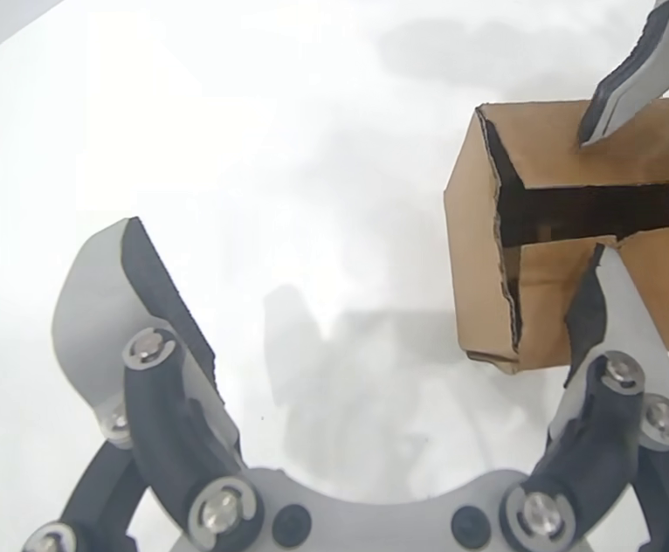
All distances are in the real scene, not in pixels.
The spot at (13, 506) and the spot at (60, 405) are 4.8 cm apart.
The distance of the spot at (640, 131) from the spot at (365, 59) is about 15.0 cm.
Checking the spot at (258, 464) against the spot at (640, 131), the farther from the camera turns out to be the spot at (258, 464).
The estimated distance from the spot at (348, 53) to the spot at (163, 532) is 24.7 cm.
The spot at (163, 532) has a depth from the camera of 19.5 cm.
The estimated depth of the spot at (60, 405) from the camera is 21.1 cm.
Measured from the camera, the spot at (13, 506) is 20.6 cm away.
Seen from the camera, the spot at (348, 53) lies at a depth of 22.3 cm.
